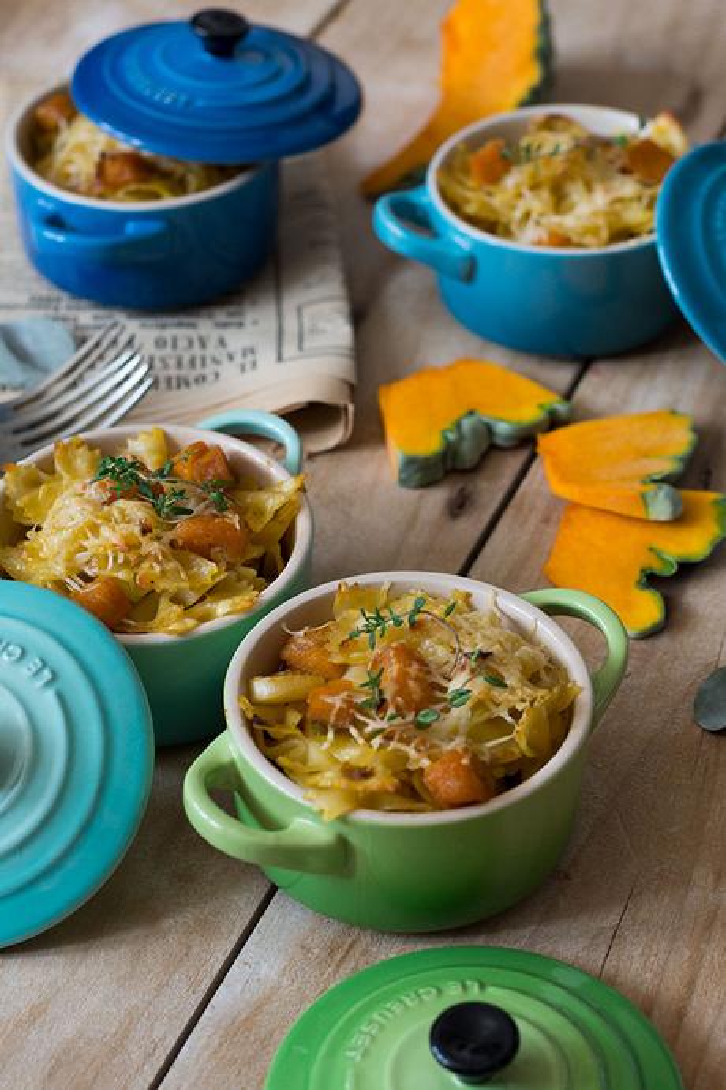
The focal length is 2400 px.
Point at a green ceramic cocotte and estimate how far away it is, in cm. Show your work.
Pixel: (403, 844)
Endpoints: (220, 850), (621, 680)
Span in the image = sqrt((621 - 220)^2 + (850 - 680)^2) = 436 px
True span: about 11.5 cm
Depth = focal length * true span / span in the image = 2400 * 11.5 / 436 = 63.3 cm
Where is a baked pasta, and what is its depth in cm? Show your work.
Pixel: (411, 705)
Endpoints: (243, 711), (575, 695)
Span in the image = sqrt((575 - 243)^2 + (711 - 695)^2) = 332 px
True span: about 8.9 cm
Depth = focal length * true span / span in the image = 2400 * 8.9 / 332 = 64.3 cm
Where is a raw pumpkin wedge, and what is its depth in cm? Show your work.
Pixel: (460, 416)
Endpoints: (385, 436), (556, 394)
Span in the image = sqrt((556 - 385)^2 + (436 - 394)^2) = 176 px
True span: about 6.0 cm
Depth = focal length * true span / span in the image = 2400 * 6.0 / 176 = 81.8 cm
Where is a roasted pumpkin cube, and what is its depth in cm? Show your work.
Pixel: (212, 537)
Endpoints: (174, 529), (246, 545)
Span in the image = sqrt((246 - 174)^2 + (545 - 529)^2) = 74 px
True span: about 2.2 cm
Depth = focal length * true span / span in the image = 2400 * 2.2 / 74 = 71.4 cm
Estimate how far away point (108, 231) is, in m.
0.854
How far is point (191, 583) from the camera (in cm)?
69.0
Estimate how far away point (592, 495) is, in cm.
77.9
